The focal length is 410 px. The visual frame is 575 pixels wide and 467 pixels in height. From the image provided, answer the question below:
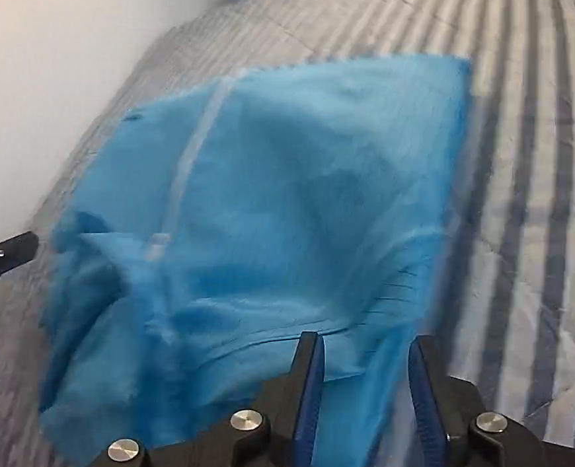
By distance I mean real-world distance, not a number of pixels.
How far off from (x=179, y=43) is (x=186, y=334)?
1.671 ft

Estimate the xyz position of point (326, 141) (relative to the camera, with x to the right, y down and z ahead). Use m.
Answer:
(0.018, -0.045, 0.193)

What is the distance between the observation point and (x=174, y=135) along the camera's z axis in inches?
10.70

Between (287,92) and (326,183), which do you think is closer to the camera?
(326,183)

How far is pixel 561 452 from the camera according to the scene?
2.35 inches

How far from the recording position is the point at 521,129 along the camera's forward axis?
0.189 meters

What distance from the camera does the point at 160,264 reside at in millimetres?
208

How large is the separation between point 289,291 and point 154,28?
25.70 inches

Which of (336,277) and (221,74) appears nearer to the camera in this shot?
(336,277)

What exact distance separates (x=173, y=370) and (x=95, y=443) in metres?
0.070

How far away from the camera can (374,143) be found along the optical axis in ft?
0.583

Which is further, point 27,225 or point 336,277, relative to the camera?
point 27,225

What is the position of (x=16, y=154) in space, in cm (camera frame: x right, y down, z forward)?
(-40.4, -11.2, 49.3)

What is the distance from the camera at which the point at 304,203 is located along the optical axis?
0.191 meters

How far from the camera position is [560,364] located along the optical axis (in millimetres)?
123

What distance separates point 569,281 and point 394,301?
0.247ft

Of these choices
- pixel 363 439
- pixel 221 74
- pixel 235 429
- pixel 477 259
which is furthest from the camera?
pixel 221 74

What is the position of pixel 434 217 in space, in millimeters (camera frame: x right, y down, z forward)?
(58, -6, 154)

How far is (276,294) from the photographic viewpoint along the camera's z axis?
179 millimetres

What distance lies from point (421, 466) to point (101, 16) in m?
0.713

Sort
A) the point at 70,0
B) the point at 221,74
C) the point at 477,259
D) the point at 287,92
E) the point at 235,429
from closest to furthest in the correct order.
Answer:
the point at 235,429 < the point at 477,259 < the point at 287,92 < the point at 221,74 < the point at 70,0

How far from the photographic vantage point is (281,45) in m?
0.367

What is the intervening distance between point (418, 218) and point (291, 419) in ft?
0.329
